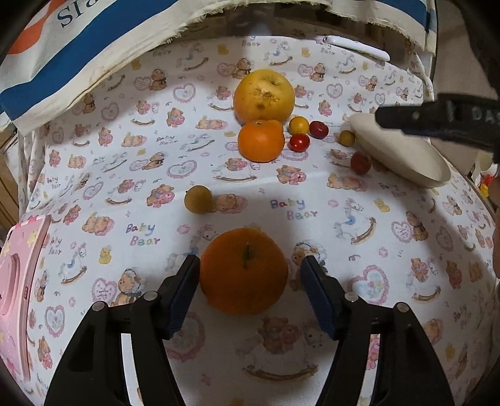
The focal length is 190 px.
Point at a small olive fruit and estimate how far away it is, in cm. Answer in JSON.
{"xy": [198, 199], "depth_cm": 14.8}
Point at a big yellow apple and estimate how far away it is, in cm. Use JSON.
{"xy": [264, 95], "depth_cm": 21.0}
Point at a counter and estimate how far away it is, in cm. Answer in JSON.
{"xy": [406, 250], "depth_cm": 12.5}
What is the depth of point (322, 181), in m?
0.184
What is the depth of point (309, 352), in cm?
8.5
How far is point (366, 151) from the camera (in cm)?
22.8
